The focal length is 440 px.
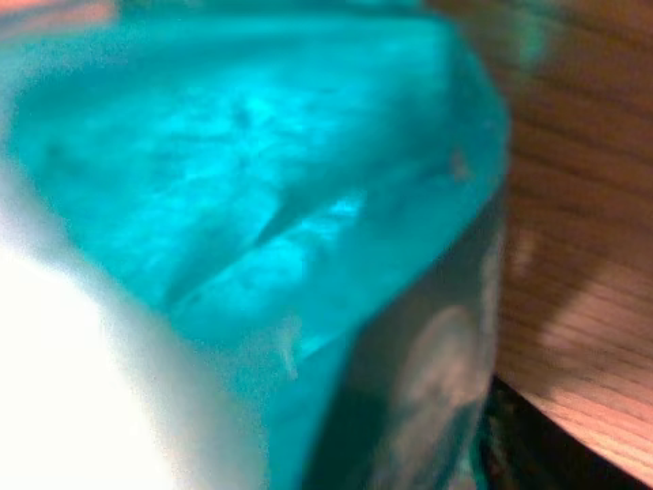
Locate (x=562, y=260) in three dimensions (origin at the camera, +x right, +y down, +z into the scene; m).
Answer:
(0.042, 0.003, 0.076)

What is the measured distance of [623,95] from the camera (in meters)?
0.062

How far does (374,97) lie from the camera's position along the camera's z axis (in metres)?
0.068

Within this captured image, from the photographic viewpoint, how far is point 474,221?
0.247 feet

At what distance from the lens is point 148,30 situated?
0.238 ft

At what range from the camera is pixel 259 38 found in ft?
0.224

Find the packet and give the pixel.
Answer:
[250,204]

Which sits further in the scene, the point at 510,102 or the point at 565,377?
the point at 565,377

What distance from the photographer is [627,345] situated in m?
0.080

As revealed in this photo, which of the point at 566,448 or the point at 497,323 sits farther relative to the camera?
the point at 497,323

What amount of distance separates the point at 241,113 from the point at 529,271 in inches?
2.30

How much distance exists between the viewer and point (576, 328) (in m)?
0.082

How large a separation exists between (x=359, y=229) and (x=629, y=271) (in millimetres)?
47

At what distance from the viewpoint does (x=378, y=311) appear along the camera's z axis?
8.6 centimetres

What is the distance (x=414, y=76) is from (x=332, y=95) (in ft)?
0.043

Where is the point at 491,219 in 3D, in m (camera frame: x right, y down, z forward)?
(0.028, -0.004, 0.075)

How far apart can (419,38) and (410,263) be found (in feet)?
0.124
